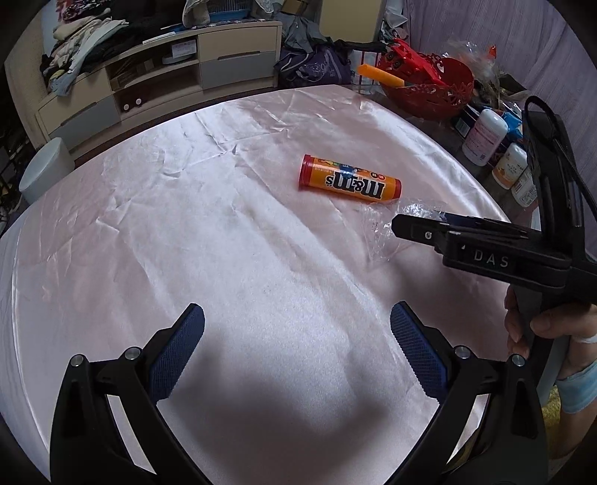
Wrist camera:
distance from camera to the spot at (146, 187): 21 centimeters
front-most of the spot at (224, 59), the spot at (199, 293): the spot at (199, 293)
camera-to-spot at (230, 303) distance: 16 centimeters
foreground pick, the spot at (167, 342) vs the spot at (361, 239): the spot at (167, 342)
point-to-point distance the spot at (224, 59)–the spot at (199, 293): 135 centimeters
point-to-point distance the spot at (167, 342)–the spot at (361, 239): 17 centimeters
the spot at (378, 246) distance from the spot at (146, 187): 24 centimeters
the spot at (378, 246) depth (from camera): 19 centimeters
